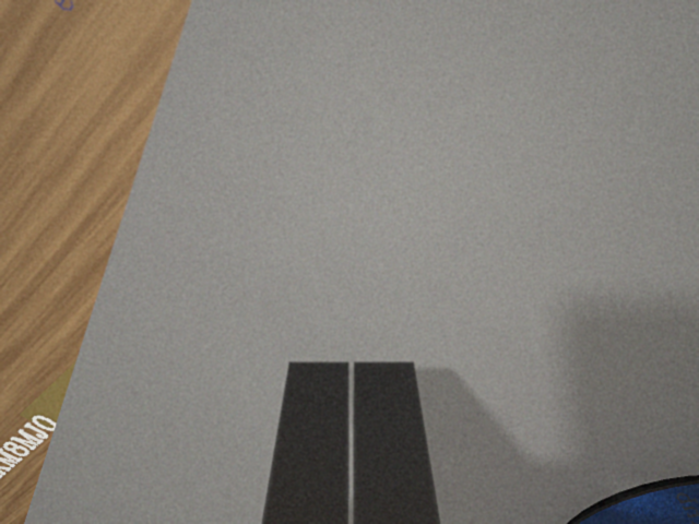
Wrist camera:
**What's the depth to the spot at (x=643, y=166) (cm)?**
approximately 8.8 cm

**So how far away from us is the spot at (x=458, y=12) in this picture (cm)?**
approximately 7.4 cm

**Checking: how far is the spot at (x=485, y=48) from my camera right now (cm)?**
approximately 7.7 cm

**Can you tell if the spot at (x=483, y=3) is more than 5 cm away from the camera? Answer yes or no.**
yes

**Looking at this photo, would you say the spot at (x=343, y=350) is nearer to the camera than the spot at (x=214, y=128)? Answer yes or no.**
no

**Tell me how far into the scene the spot at (x=51, y=443) sits, measured from the camera. In cm, please.**
approximately 13.2 cm

